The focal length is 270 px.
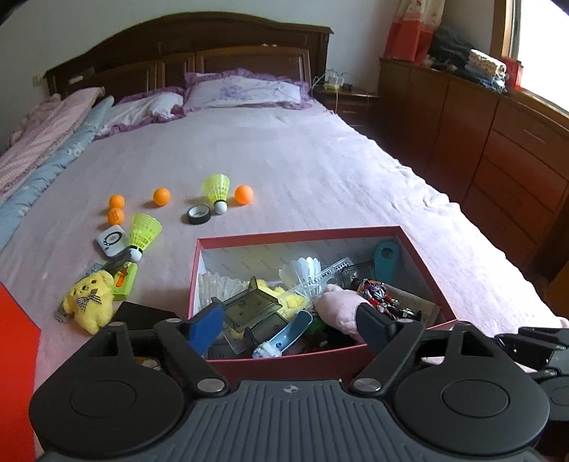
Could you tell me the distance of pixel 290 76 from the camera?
1.50 m

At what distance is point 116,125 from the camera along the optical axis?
106.6 centimetres

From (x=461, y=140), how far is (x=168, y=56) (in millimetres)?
1837

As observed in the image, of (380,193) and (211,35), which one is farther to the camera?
(211,35)

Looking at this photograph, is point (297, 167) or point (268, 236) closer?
point (268, 236)

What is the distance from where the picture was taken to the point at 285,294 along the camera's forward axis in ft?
1.05

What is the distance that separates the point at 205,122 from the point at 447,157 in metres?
1.32

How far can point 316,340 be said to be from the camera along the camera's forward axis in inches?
10.66

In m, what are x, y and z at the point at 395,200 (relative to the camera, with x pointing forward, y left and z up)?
(0.596, -0.250, 0.104)

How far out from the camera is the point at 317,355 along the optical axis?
0.21 metres

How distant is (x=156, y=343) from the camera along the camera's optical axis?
0.276 ft

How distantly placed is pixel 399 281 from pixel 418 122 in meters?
1.57

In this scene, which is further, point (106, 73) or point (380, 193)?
point (106, 73)

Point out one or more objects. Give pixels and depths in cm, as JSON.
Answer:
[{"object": "dark wooden headboard", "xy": [185, 46], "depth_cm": 127.6}, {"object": "wide bed", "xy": [284, 156], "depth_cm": 76.5}, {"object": "brown cabinet", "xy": [498, 141], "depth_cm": 94.0}]

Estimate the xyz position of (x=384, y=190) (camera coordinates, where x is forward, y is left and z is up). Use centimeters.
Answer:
(63.5, -23.8, 13.6)

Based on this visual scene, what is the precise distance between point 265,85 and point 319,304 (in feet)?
4.95

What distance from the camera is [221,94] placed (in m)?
1.31

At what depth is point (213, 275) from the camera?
298mm
